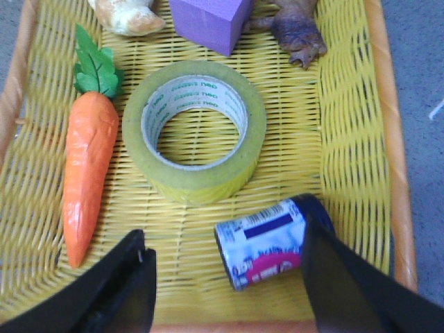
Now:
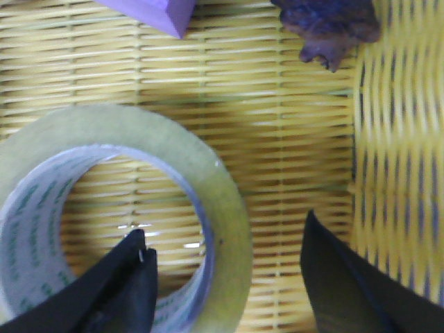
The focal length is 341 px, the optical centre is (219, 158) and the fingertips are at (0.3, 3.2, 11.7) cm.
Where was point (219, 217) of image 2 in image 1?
[250, 105]
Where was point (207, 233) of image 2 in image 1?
[244, 111]
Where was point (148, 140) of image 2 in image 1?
[219, 73]
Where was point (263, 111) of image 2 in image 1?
[270, 90]
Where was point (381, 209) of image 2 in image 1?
[334, 130]
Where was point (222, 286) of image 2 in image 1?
[251, 133]
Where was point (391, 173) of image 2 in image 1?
[336, 107]
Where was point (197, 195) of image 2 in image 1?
[240, 95]
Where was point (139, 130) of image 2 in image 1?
[214, 69]
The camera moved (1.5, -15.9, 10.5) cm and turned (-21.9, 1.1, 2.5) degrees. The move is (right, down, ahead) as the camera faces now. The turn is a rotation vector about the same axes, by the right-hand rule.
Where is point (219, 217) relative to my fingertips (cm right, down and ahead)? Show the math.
In image 1: (250, 105)
Lens distortion: small
Corrected for the turn = (250, 105) rotated by (21.9, -1.1, -2.5) degrees = (242, -46)
Parallax in y = -46 - 217 = -263 px
Pixels from centre = -46 - 158 = -204 px
Depth = (focal length * move down - pixels from centre * move ahead) / parallax = (341 * (-15.9) - (-204) * 10.5) / (-263) = (-5421.9 - (-2142)) / (-263) = -3279.9 / (-263) = 12.5 cm
Right of the camera = (x - centre x) * depth / focal length = (219 - 219) * 12.5 / 341 = 0.0 cm
Down from the camera = (y - centre y) * depth / focal length = (217 - 158) * 12.5 / 341 = 2.2 cm
From the fingertips = (right, down, depth) - fingertips = (0.0, 2.2, 12.5) - (0.3, 3.2, 11.7) = (-0.3, -1.0, 0.8) cm
Would the fingertips close on that exact spot? maybe
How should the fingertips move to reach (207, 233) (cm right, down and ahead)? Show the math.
In image 1: (244, 111)
Lens distortion: small
Corrected for the turn = (244, 111) rotated by (21.9, -1.1, -2.5) degrees = (235, -38)
Parallax in y = -38 - 233 = -271 px
Pixels from centre = -38 - 158 = -196 px
Depth = (focal length * move down - pixels from centre * move ahead) / parallax = (341 * (-15.9) - (-196) * 10.5) / (-271) = (-5421.9 - (-2058)) / (-271) = -3363.9 / (-271) = 12.4 cm
Right of the camera = (x - centre x) * depth / focal length = (207 - 219) * 12.4 / 341 = -0.4 cm
Down from the camera = (y - centre y) * depth / focal length = (233 - 158) * 12.4 / 341 = 2.7 cm
From the fingertips = (right, down, depth) - fingertips = (-0.4, 2.7, 12.4) - (0.3, 3.2, 11.7) = (-0.7, -0.5, 0.7) cm
Would the fingertips close on that exact spot? maybe
